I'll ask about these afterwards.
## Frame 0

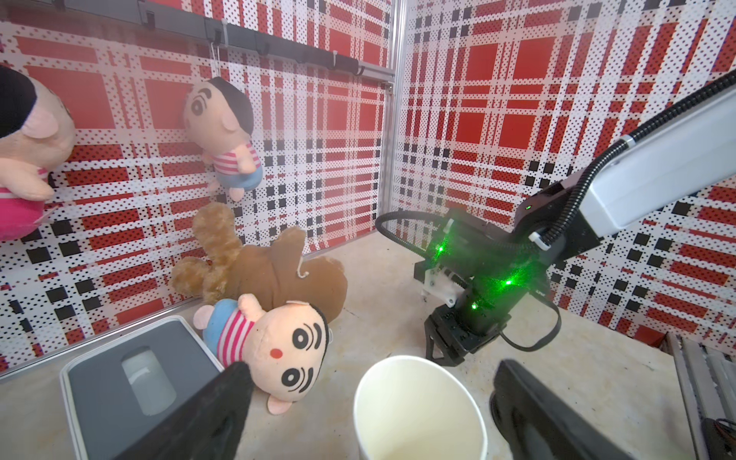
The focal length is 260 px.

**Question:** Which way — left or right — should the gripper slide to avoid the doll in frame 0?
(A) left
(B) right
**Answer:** (B)

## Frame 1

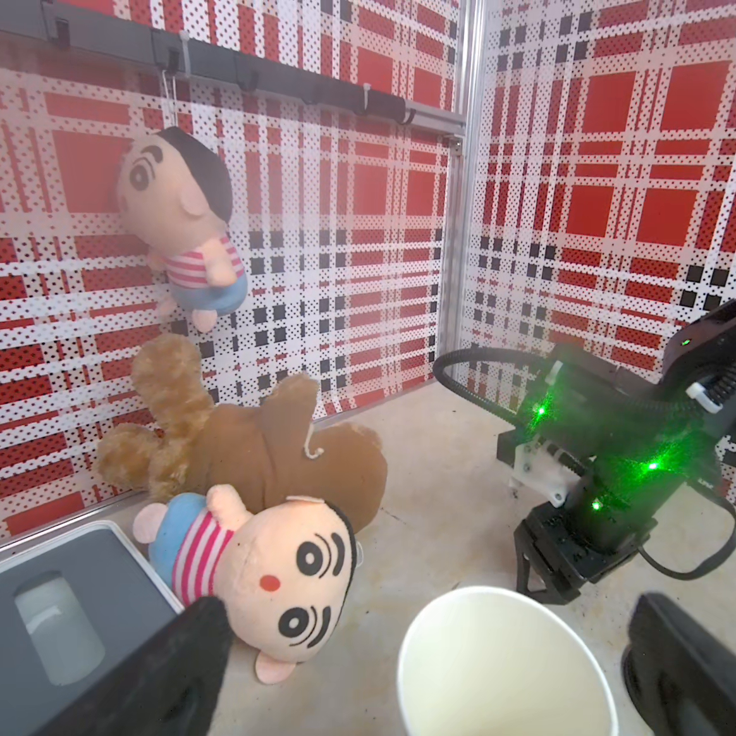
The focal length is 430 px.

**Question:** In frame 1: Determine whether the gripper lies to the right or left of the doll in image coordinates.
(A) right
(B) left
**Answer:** (A)

